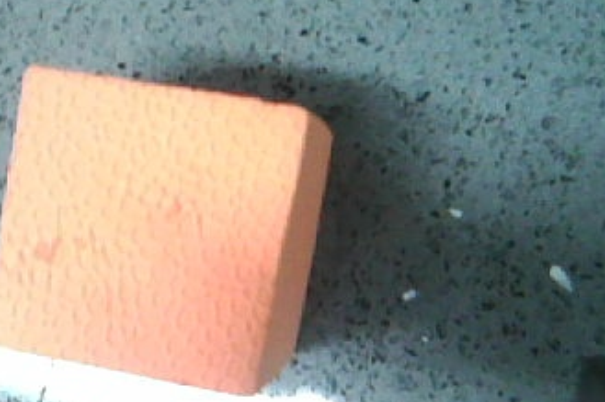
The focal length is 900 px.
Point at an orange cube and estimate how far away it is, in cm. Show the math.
Location: (162, 208)
Edge pixels: (134, 372), (182, 86)
Apparent span = √((182 - 134)² + (372 - 86)²) = 290 px
Real span ≈ 5.8 cm
Depth = focal length · real span / apparent span = 900 · 5.8 / 290 = 18.0 cm
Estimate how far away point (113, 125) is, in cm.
18.4
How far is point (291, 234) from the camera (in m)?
0.19
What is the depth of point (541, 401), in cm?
23.0
